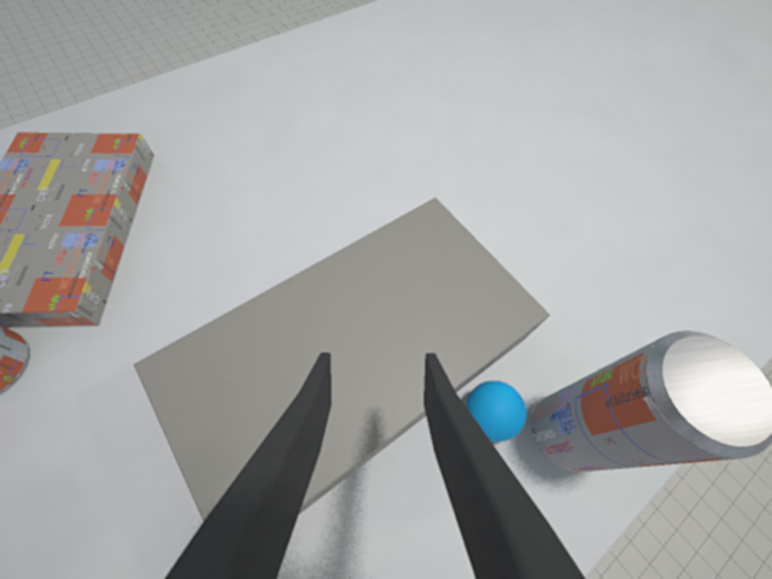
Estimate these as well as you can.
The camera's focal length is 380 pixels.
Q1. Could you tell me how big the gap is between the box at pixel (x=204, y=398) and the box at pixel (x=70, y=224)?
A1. 7.9 cm.

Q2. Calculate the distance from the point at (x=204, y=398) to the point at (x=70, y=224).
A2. 20.1 cm.

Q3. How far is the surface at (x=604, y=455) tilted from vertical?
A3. 0 degrees.

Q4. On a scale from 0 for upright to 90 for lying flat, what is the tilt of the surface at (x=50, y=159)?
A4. 90 degrees.

